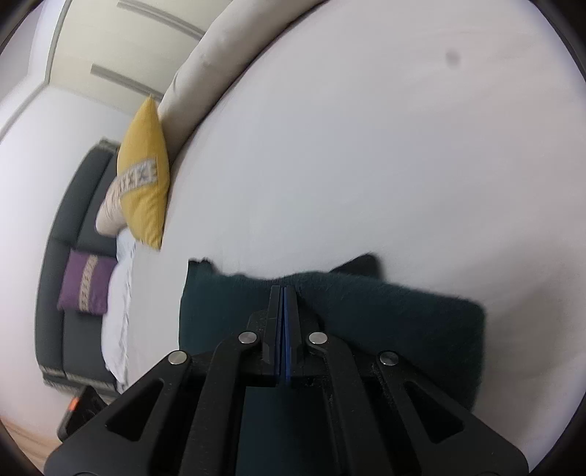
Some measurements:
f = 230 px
### From the camera's point of view, is the spot at pixel (164, 216) or the spot at pixel (400, 125) farther away?
The spot at pixel (164, 216).

### How far is the spot at pixel (477, 221) from where the picture was taken?
3.4 in.

### In the actual world, the spot at pixel (215, 84) is how far from the spot at pixel (165, 64)?
78.9 in.

### Which has the lower depth value, the spot at pixel (216, 421) or the spot at pixel (353, 100)?
The spot at pixel (216, 421).

